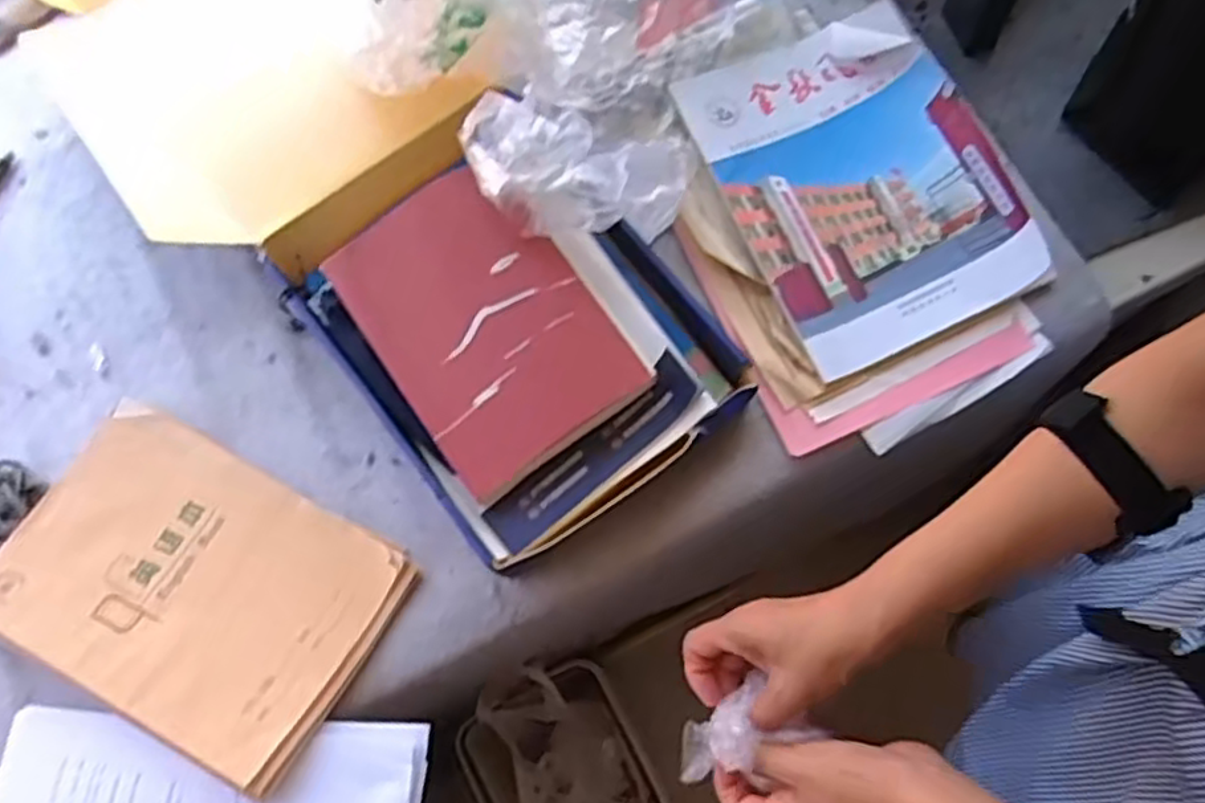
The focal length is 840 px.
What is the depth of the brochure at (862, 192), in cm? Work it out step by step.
Opposite edges: (776, 47), (933, 336)
Physical size ≈ 26.0 cm
Apparent size = √((933 − 776)² + (336 − 47)²) = 329 px
Distance from the camera = focal length × physical size / apparent size = 840 × 26.0 / 329 = 66.4 cm
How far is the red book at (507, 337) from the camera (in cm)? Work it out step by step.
Opposite edges: (394, 207), (570, 444)
Physical size ≈ 20.9 cm
Apparent size = √((570 − 394)² + (444 − 207)²) = 295 px
Distance from the camera = focal length × physical size / apparent size = 840 × 20.9 / 295 = 59.5 cm
